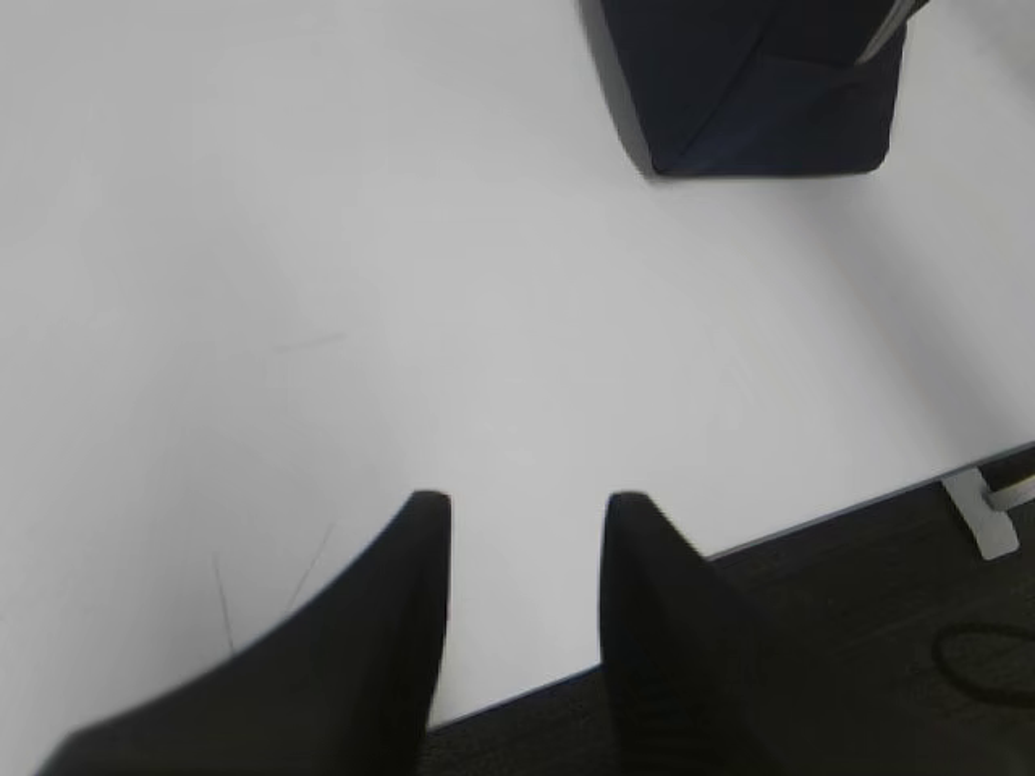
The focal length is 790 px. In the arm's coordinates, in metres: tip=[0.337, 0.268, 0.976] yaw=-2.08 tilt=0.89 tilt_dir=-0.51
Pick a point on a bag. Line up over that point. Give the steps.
Bag: at (749, 88)
Going straight down, the gripper lands at: (525, 726)
Offset right in the image ≈ 0.113 m
Offset up in the image ≈ 0.292 m
Image right, in the arm's axes = (cos(yaw), sin(yaw)) = (cos(-2.08), sin(-2.08)) = (-0.487, -0.873)
Image up, in the arm's axes = (-sin(yaw), cos(yaw)) = (0.873, -0.487)
Move = offset right · image right + offset up · image up = 0.113 · (-0.487, -0.873) + 0.292 · (0.873, -0.487) = (0.200, -0.241) m
Goal = tip + move = (0.337, 0.268) + (0.200, -0.241) = (0.537, 0.027) m
Length of the move = √(0.200² + (-0.241)²) = 0.313 m
Lined up already (within 0.02 m)? 0.313 ≥ 0.02, so no
